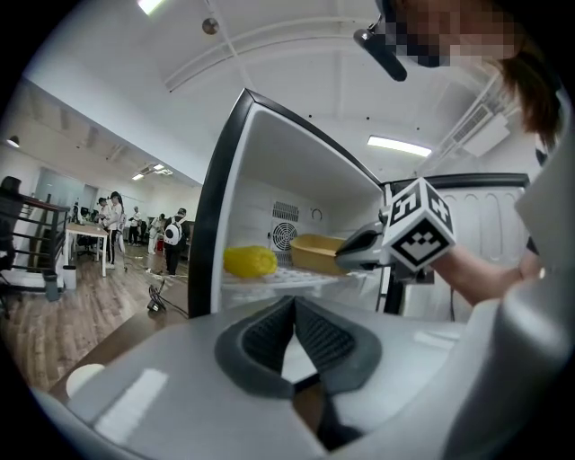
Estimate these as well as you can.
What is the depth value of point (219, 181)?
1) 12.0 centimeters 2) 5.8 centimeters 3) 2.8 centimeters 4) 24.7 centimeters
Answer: 1)
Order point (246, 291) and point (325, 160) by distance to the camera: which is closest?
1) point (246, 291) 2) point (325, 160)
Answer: 1)
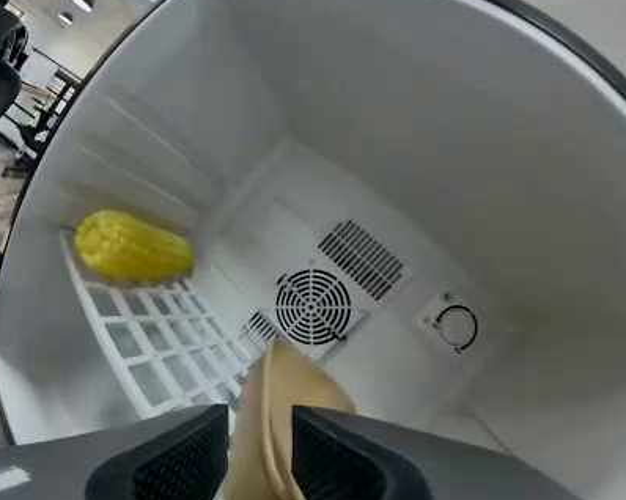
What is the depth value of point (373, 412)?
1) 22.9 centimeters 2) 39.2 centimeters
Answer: 1)
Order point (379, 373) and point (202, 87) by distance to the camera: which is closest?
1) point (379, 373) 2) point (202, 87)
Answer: 2)
